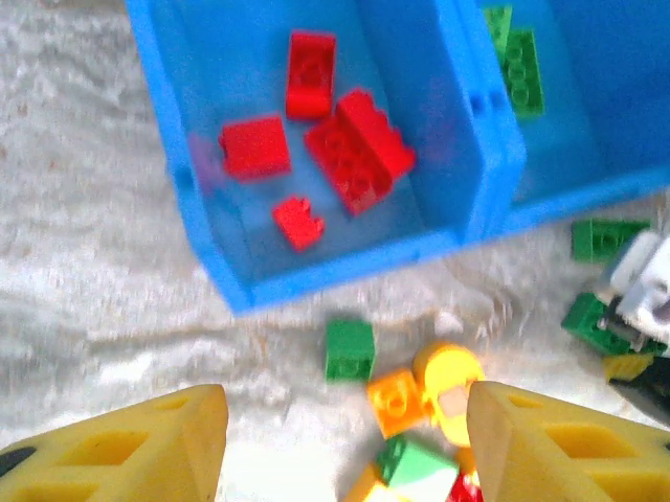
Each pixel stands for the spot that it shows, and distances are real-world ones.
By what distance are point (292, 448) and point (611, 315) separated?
0.710ft

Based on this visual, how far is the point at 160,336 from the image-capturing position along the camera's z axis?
28.2cm

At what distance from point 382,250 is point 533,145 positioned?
0.531 feet

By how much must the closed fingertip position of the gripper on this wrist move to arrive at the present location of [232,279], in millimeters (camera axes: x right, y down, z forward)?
(-56, -21, 119)

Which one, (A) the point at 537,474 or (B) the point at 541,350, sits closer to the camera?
(A) the point at 537,474

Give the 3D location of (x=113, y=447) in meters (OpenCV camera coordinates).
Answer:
(-0.040, 0.035, 0.072)

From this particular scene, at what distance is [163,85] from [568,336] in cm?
31.4

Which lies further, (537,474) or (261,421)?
(261,421)

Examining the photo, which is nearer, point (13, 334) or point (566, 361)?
point (13, 334)

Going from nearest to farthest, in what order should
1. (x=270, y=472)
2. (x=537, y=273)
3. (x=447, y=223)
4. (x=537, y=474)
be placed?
(x=537, y=474) < (x=447, y=223) < (x=270, y=472) < (x=537, y=273)

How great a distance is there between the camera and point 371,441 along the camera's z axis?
0.289 metres

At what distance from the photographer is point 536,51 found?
11.45 inches

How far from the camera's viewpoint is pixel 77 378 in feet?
0.904

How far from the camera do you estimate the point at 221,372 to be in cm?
28.4

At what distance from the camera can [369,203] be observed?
28.4 cm

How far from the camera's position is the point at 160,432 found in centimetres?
6.8

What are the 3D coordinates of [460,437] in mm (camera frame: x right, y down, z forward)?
(77, 120, 262)

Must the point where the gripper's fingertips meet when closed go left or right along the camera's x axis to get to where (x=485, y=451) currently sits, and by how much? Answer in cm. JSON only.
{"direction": "right", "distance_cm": 2.8}

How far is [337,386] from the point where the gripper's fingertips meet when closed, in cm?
20.6

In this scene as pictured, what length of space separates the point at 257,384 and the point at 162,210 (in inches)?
5.46

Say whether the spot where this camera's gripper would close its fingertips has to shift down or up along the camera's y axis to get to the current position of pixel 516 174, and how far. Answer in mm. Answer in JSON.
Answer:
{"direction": "up", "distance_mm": 74}

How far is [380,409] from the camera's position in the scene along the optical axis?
27.2 cm

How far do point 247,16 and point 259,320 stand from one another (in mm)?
223

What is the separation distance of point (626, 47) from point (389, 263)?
21.8 centimetres

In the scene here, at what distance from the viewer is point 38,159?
0.284 metres

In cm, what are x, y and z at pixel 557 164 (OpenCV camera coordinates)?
(16.7, -6.7, 31.3)

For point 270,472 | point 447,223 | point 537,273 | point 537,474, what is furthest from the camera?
point 537,273
